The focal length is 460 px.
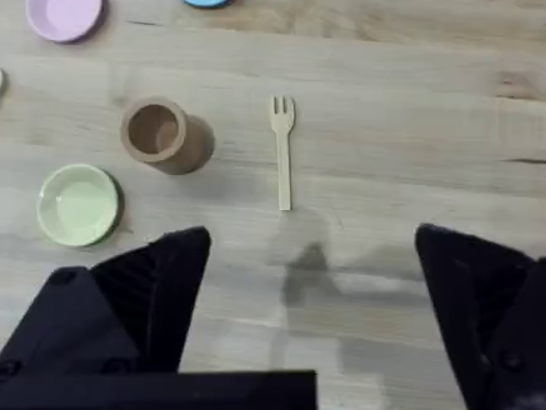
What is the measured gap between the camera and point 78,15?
1.569 feet

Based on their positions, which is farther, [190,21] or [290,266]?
[190,21]

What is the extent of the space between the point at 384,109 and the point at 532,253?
0.189 m

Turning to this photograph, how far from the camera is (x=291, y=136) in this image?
438mm

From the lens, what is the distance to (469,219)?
1.333ft

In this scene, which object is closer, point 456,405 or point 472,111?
point 456,405

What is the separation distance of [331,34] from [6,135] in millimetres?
340

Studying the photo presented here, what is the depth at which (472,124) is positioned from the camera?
415mm

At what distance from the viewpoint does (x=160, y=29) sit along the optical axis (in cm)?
47.0

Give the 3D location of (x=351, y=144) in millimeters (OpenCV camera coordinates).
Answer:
(75, -58, 429)

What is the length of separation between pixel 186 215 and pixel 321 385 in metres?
0.201

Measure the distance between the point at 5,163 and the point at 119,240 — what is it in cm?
14.3

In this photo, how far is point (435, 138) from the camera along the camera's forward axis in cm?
41.9

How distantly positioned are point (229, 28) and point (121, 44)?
11.1 centimetres

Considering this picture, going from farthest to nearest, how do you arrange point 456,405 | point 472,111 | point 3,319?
point 3,319 > point 472,111 > point 456,405

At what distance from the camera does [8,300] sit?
1.508 feet

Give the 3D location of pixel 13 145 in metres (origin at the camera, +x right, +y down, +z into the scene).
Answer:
(-0.258, -0.060, 0.478)

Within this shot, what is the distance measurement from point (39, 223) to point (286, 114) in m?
0.256

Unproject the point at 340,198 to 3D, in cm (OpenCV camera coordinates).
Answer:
(6.4, -0.7, 42.5)

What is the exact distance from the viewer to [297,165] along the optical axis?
0.435 meters

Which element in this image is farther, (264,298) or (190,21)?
(190,21)

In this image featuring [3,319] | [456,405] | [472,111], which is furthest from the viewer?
[3,319]

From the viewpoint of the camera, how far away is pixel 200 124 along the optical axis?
451mm
